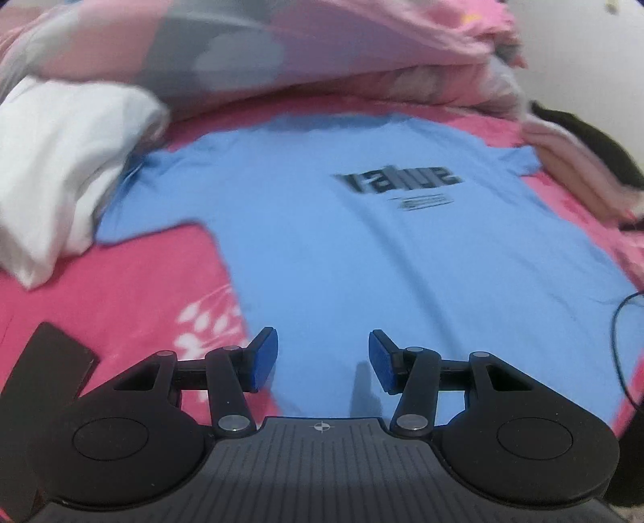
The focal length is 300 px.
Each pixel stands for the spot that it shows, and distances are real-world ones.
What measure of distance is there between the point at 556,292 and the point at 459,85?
0.556m

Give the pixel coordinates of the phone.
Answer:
[44,370]

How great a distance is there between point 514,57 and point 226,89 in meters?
0.897

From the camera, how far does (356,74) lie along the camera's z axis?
44.0 centimetres

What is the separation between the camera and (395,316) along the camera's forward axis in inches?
8.15

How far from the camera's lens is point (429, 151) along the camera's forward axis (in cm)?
40.6

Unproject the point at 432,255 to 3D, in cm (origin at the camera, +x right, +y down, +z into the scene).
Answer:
(9.6, -0.9, 25.3)

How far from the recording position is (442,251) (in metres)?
0.258

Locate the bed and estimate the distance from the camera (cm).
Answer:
[133, 278], 20.7 cm

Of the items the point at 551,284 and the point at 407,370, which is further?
the point at 551,284

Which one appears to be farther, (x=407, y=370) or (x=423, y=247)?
(x=423, y=247)

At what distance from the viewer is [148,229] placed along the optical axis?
0.796 feet

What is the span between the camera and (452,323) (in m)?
0.205

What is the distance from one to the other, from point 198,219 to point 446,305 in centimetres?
22.3

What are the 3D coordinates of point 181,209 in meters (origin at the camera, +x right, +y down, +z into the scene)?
(-0.136, -0.054, 0.264)

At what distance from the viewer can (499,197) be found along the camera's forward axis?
34.3cm

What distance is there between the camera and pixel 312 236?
0.255 metres

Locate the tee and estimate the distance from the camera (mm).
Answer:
[362, 262], 240 mm

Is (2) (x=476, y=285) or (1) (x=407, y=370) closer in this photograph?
(1) (x=407, y=370)

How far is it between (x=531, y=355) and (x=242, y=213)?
0.908 feet
